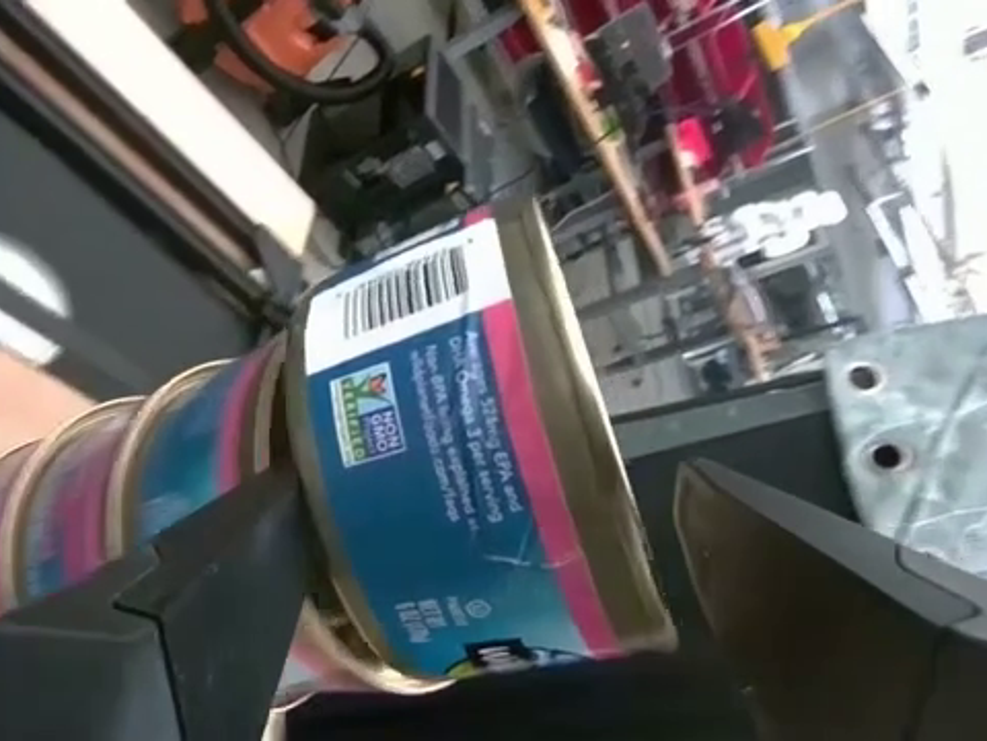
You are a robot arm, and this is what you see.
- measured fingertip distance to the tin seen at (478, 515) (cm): 2
